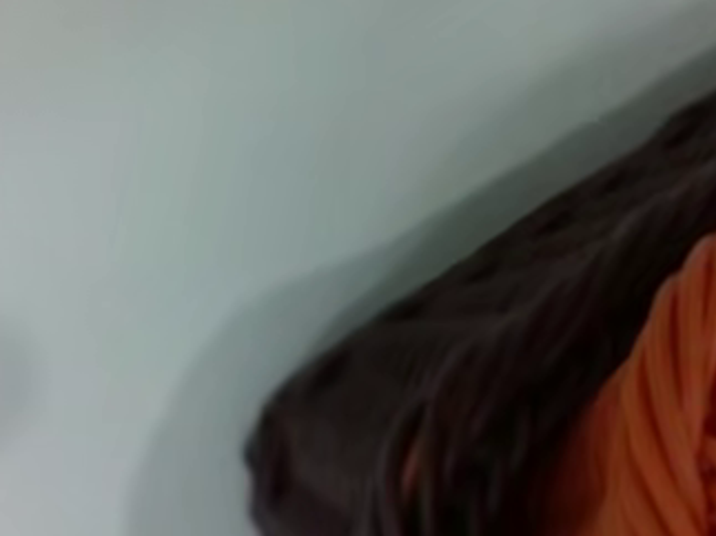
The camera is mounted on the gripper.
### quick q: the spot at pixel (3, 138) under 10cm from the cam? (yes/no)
no

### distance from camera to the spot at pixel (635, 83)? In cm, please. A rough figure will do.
29

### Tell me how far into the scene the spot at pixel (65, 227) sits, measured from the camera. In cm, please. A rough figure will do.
24

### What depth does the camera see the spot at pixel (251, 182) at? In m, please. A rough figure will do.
0.25

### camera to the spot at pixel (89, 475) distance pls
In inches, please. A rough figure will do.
10

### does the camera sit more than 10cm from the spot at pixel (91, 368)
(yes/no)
yes

